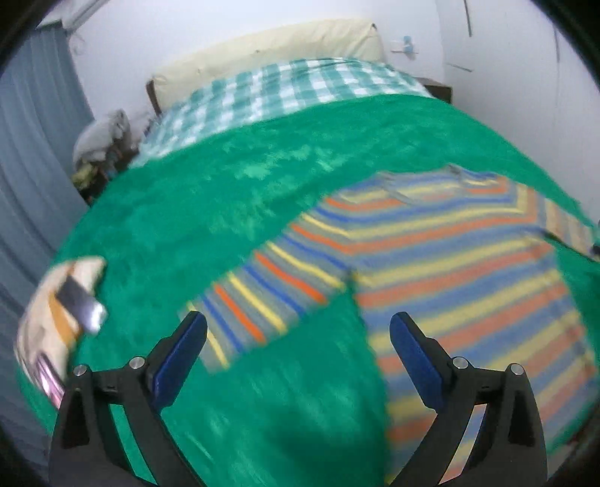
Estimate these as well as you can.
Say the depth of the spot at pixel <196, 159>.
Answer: Its depth is about 28.7 inches.
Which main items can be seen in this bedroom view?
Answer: Bed, green blanket, striped top, pillow, curtain, gripper
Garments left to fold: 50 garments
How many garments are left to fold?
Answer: 50 garments
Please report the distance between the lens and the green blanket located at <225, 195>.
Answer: 19.7 inches, roughly.
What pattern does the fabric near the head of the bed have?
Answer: It has a green and white checked pattern.
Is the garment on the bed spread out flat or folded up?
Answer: Spread out flat
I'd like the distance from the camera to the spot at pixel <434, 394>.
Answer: 2.4 inches, roughly.
